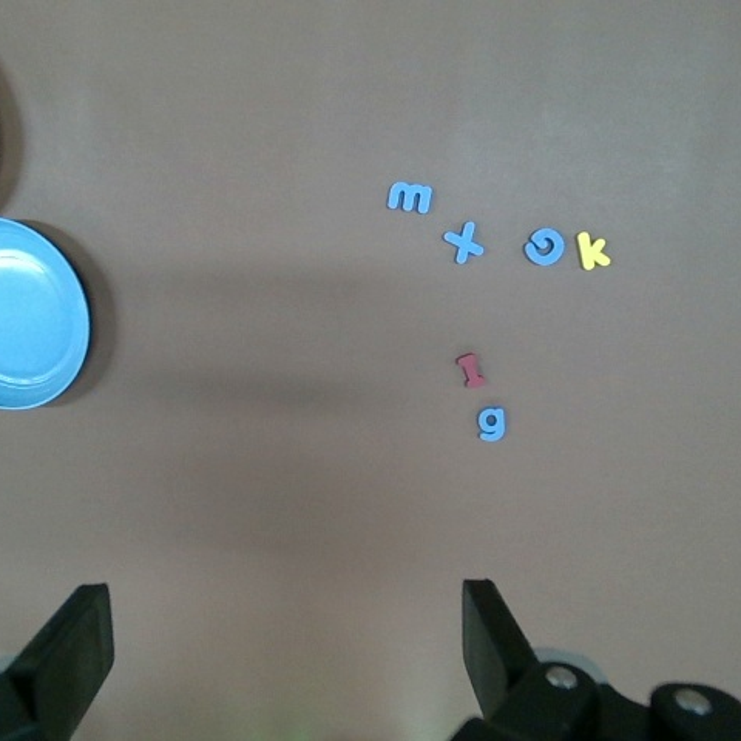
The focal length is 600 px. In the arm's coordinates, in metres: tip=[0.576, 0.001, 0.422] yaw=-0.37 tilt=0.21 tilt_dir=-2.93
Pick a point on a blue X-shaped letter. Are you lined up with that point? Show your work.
Blue X-shaped letter: at (463, 240)
Spot straight below the gripper: (390, 333)
Gap right in the picture ≈ 0.065 m
Gap up in the picture ≈ 0.087 m
Picture right, in the arm's axes = (cos(yaw), sin(yaw)) = (cos(-0.37), sin(-0.37)) = (0.932, -0.362)
Picture up, in the arm's axes = (-sin(yaw), cos(yaw)) = (0.362, 0.932)
Move = gap right * picture right + gap up * picture up = 0.065 * (0.932, -0.362) + 0.087 * (0.362, 0.932) = (0.092, 0.058) m
Goal = tip + move = (0.576, 0.001) + (0.092, 0.058) = (0.668, 0.059) m
Length of the move = sqrt(0.092^2 + 0.058^2) = 0.109 m
Lined up (within 0.02 m)? 0.109 >= 0.02, so no
